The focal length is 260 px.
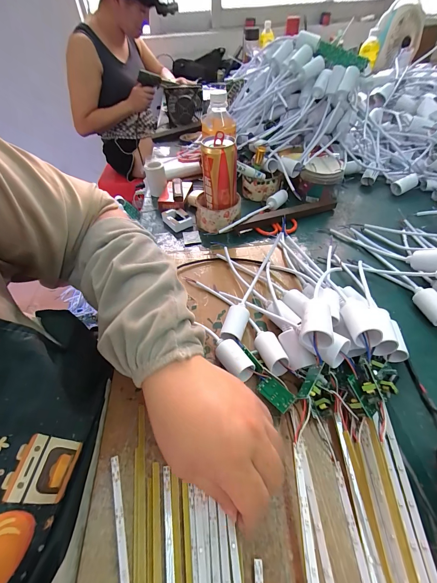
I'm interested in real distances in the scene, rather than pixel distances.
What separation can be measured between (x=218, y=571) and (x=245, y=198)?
57.3 centimetres

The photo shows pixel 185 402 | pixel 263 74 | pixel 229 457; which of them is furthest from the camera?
pixel 263 74

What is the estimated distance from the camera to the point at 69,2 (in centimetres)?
121.9

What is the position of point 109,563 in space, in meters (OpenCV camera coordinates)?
(-0.085, 0.212, 0.206)

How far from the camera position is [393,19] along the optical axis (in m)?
1.09

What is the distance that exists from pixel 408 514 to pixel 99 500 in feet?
0.86

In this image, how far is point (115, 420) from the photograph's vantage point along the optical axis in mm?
277

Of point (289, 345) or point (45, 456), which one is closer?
point (45, 456)

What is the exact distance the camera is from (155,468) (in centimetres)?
24.6

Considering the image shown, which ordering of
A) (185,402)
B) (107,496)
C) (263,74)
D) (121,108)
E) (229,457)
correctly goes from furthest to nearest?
(121,108), (263,74), (107,496), (185,402), (229,457)

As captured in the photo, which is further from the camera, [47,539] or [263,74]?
[263,74]

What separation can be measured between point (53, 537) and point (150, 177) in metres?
0.58

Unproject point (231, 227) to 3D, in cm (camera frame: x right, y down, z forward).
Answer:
(2.5, -11.6, 48.3)

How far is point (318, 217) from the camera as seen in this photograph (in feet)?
1.71

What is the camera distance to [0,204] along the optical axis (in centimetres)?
21.6

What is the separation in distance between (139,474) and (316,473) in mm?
162

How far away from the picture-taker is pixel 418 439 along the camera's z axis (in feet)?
0.84

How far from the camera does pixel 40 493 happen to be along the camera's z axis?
200 millimetres

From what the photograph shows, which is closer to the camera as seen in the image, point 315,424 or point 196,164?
point 315,424

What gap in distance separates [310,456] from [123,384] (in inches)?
8.29

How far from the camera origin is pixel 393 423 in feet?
0.87

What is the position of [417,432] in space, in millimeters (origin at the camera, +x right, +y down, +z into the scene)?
(196, 139, 260)

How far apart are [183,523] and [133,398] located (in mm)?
126
